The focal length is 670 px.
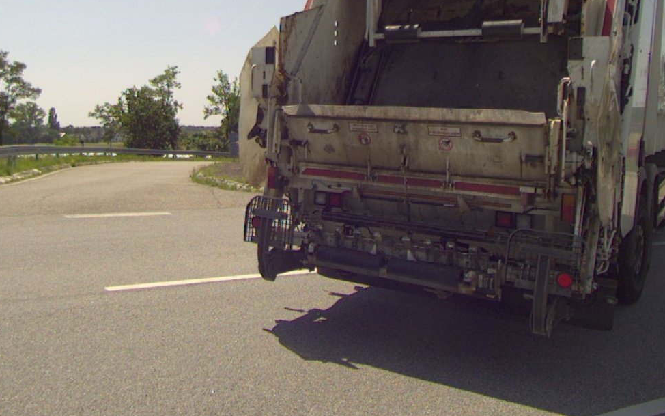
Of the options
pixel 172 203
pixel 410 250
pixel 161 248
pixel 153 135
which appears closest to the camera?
pixel 410 250

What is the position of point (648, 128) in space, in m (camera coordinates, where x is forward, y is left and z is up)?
(7.83, -3.39, 0.86)

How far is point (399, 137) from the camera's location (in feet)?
14.7

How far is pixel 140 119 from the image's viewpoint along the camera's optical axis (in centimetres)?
5281

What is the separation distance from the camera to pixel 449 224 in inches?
189

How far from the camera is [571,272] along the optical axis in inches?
167

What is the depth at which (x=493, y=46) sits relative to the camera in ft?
18.3

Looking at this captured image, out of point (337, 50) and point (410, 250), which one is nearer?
point (410, 250)

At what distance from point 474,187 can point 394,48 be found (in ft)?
6.09

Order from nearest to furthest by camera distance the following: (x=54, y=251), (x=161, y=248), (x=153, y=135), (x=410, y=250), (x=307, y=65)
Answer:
1. (x=410, y=250)
2. (x=307, y=65)
3. (x=54, y=251)
4. (x=161, y=248)
5. (x=153, y=135)

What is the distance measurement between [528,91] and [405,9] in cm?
133

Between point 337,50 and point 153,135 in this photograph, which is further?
point 153,135

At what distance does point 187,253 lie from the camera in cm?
716

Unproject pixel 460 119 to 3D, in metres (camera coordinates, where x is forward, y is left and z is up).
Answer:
(4.30, -0.78, 0.54)

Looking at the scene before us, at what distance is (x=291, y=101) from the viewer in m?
5.44

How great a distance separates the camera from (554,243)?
4088mm

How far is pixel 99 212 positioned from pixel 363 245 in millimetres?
6147

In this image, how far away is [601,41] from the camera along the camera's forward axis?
4.37 metres

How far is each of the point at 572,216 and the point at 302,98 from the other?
2284mm

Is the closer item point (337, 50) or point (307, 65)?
point (307, 65)

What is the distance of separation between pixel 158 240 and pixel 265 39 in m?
3.48

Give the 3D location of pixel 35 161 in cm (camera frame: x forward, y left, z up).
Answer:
(2172, 1011, 148)

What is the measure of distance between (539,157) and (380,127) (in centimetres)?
97
